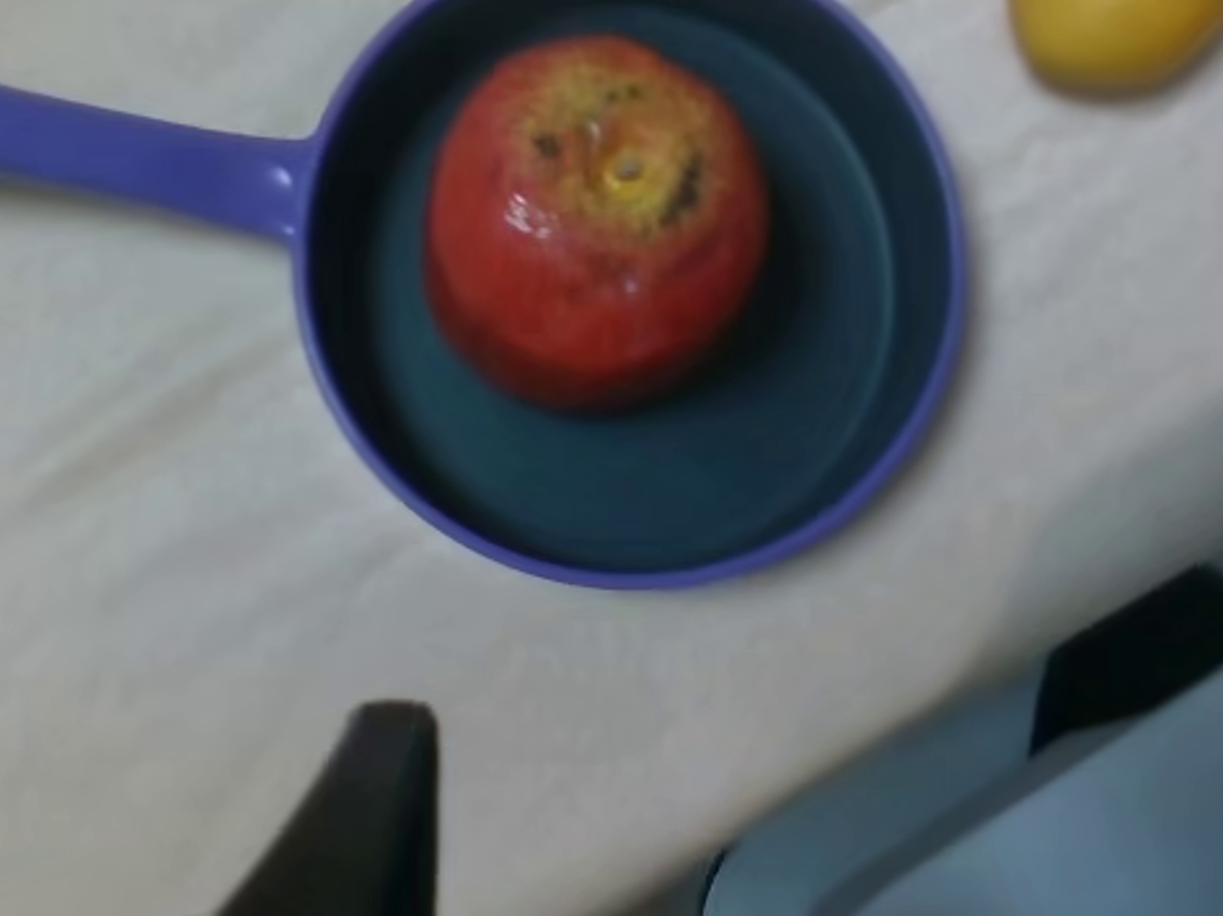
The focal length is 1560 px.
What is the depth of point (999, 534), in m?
0.357
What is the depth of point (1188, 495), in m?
0.362
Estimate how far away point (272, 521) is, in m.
0.348
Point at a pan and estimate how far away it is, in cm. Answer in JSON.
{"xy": [844, 425], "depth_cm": 35.2}
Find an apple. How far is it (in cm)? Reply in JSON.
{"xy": [595, 223], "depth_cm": 29.5}
